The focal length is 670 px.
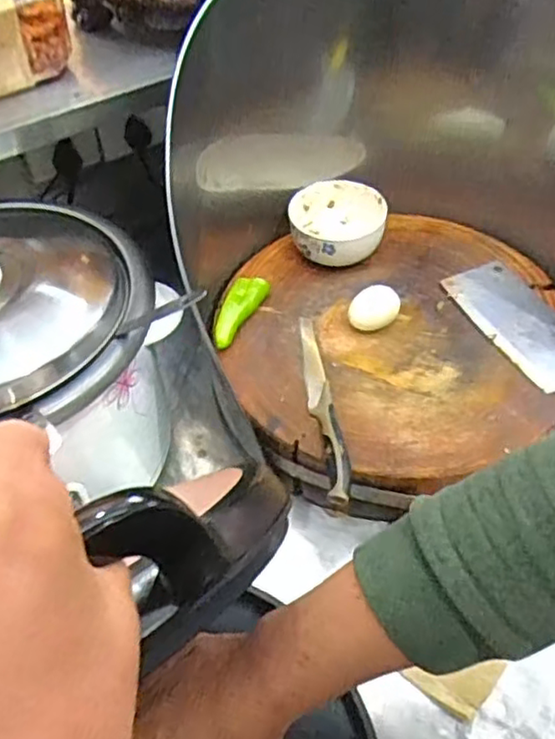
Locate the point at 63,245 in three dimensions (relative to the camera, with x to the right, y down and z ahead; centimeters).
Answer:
(-19.5, -11.3, 60.5)

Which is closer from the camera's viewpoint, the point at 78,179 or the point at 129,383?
the point at 129,383

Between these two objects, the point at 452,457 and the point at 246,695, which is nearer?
the point at 246,695

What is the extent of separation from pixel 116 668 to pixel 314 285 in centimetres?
59.4

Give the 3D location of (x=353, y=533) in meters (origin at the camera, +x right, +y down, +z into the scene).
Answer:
(0.073, 0.157, 0.642)

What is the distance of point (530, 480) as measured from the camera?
337mm

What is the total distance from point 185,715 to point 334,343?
39.2 cm

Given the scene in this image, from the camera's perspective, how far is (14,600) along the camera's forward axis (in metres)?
0.156

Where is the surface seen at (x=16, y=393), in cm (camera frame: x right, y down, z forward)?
(-18.1, 1.7, 45.7)

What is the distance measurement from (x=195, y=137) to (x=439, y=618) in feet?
2.035

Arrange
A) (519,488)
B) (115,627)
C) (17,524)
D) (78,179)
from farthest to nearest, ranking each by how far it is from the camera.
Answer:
(78,179) > (519,488) > (115,627) > (17,524)

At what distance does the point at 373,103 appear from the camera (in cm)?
108.1

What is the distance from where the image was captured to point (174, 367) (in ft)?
2.577

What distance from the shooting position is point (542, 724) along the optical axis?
1.722 ft

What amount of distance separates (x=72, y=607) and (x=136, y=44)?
2.077 feet

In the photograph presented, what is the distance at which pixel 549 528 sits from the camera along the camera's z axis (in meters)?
0.325

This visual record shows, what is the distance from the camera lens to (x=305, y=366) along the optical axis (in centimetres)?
67.0

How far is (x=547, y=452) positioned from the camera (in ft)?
1.113

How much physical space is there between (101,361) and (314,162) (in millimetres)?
505

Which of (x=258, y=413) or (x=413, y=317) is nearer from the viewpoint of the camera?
(x=258, y=413)

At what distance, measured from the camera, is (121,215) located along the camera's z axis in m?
0.888

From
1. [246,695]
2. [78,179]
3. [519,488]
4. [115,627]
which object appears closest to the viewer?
[115,627]

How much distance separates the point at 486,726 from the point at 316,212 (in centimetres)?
55.2
